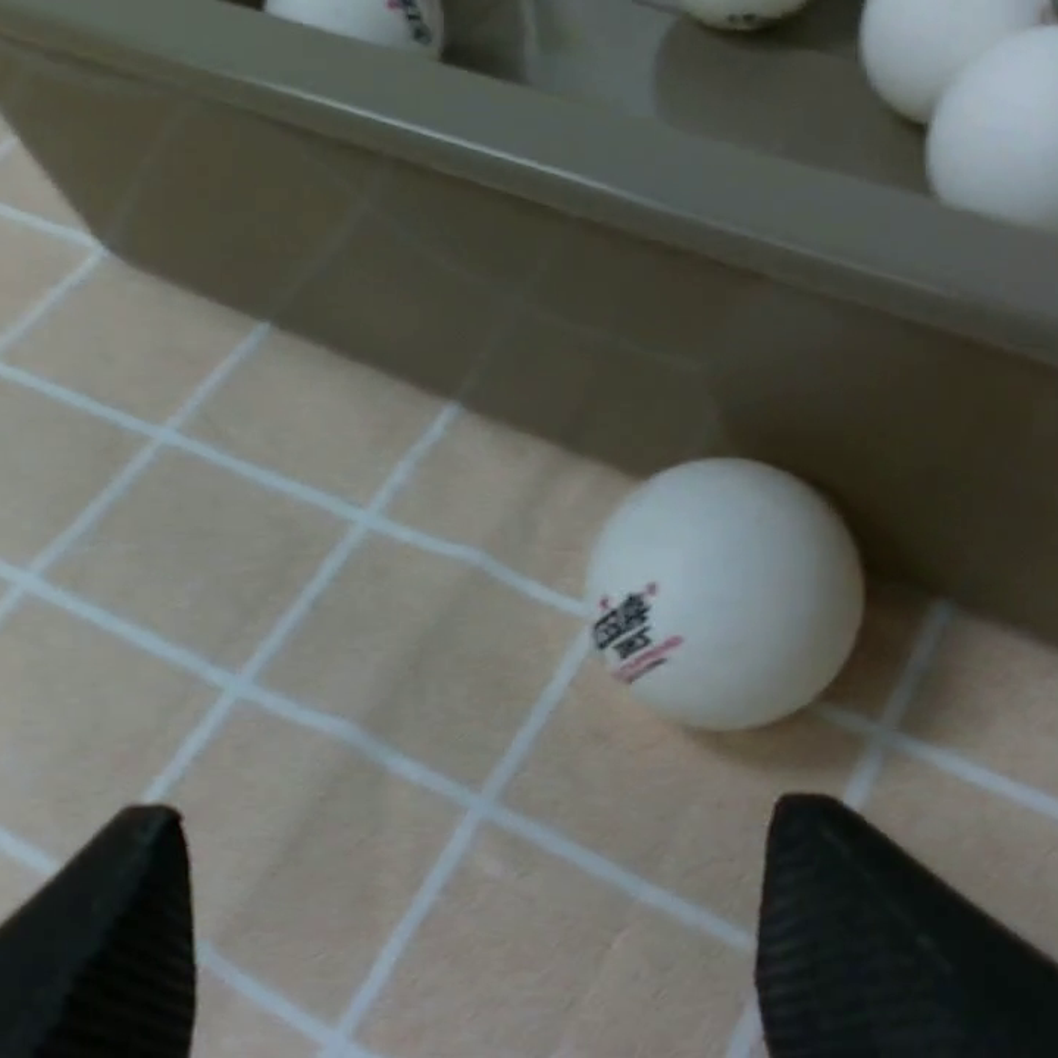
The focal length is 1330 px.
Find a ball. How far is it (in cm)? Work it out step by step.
Position in the image: (726, 589)
Edges: (628, 497), (820, 689)
Apparent span = √((820 − 628)² + (689 − 497)²) = 272 px
True span ≈ 3.9 cm
Distance = focal length × true span ÷ apparent span = 1330 × 3.9 ÷ 272 = 19.1 cm
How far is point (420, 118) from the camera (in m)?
0.16
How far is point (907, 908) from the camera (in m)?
0.09
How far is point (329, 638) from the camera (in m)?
0.23
